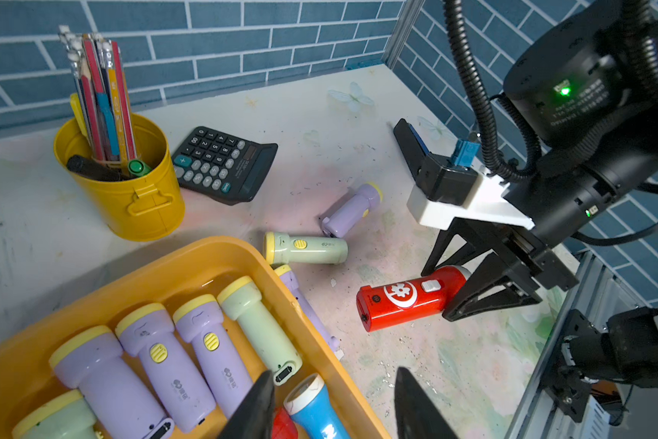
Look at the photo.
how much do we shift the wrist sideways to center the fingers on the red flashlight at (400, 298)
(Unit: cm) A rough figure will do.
Right 6 cm
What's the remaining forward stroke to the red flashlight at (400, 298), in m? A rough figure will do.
About 0.12 m
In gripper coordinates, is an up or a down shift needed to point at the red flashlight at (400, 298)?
Down
